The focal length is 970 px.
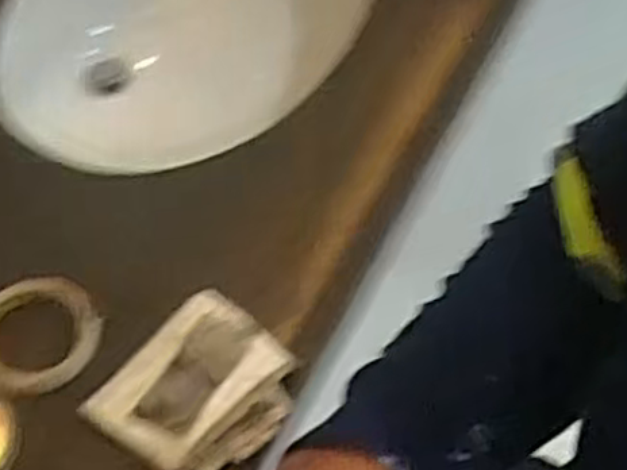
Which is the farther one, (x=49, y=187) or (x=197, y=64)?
(x=197, y=64)

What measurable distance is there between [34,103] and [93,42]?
0.099m

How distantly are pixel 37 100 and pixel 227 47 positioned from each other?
0.812 ft

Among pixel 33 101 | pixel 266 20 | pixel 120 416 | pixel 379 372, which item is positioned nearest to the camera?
pixel 379 372

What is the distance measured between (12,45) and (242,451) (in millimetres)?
601

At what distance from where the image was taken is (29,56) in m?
1.075

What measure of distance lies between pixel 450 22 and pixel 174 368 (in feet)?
3.867

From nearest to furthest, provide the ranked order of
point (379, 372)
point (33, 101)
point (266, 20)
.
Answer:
point (379, 372) < point (33, 101) < point (266, 20)

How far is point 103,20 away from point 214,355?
0.548 metres

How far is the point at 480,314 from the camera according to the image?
444mm

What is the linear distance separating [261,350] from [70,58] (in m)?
0.542

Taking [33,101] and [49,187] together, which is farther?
[33,101]

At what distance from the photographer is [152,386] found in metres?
0.696

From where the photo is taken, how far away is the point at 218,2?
1160 mm

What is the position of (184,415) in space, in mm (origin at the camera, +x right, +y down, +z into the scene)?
(-92, 129, 679)

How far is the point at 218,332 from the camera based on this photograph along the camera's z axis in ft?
2.353

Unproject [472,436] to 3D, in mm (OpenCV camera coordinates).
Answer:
(62, 80, 388)

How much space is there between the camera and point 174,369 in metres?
0.703

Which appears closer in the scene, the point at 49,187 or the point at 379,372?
the point at 379,372

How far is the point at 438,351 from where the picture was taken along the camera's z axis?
1.404ft

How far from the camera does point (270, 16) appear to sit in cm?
122.2

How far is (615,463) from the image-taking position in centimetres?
42.2

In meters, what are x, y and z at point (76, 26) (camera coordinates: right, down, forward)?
(-0.271, -0.239, 1.092)
